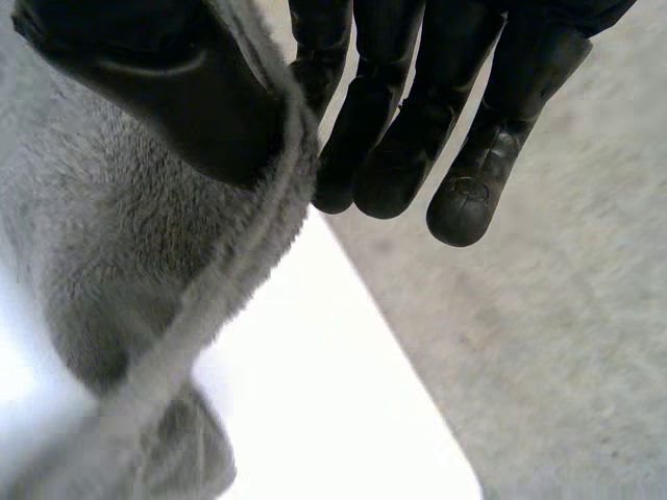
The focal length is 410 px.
Query: The surface at column 482, row 427 closer than 0.5 m to the lens? Answer yes or no.
Result: No
Query: Of the surface at column 428, row 430 and the surface at column 292, row 482, which one is farther from the camera?
Result: It's the surface at column 428, row 430.
Query: At what distance from the camera does the surface at column 546, row 407 appear?
Result: It's 0.619 m away.
Query: what is distance between the surface at column 649, row 105 and the surface at column 546, row 407
Result: It comes to 0.442 m.
Query: distance from camera to the surface at column 648, row 284?
Result: Around 0.536 m.
Query: Compute the depth of the surface at column 650, row 341 in camera coordinates.
Result: I'd estimate 0.544 m.
